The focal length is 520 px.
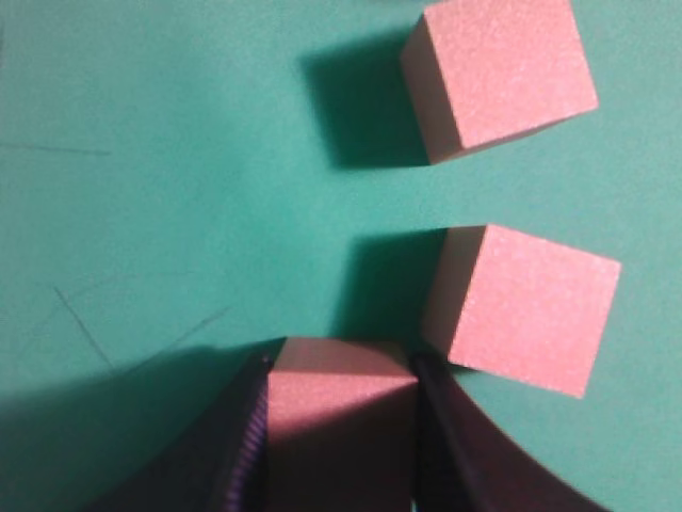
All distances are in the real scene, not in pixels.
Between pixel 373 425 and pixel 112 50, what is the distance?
0.108 metres

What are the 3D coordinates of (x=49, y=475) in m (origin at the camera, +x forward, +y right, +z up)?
(0.132, -0.074, -0.060)

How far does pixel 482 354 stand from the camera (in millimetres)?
110

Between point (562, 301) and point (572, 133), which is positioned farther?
point (572, 133)

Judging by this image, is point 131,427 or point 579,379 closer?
point 579,379

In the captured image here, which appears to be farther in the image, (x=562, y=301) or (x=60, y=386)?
(x=60, y=386)

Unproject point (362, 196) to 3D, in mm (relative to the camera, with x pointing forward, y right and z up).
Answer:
(136, 5, 10)

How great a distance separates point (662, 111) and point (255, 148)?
108mm

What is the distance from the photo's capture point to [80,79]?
0.131m

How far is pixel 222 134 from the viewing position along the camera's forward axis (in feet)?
0.437

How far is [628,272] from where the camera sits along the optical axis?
0.141 metres

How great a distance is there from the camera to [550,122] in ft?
0.361

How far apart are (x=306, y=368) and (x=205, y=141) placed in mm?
63

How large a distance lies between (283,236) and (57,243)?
56 millimetres

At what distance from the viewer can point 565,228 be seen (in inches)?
5.52

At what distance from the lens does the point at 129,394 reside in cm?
13.3

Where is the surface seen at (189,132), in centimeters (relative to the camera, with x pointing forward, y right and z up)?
(13.3, -3.9, 2.6)

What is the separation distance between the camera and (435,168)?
0.451ft

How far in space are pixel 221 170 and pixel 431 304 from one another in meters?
0.064

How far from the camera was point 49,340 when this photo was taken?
13.1cm
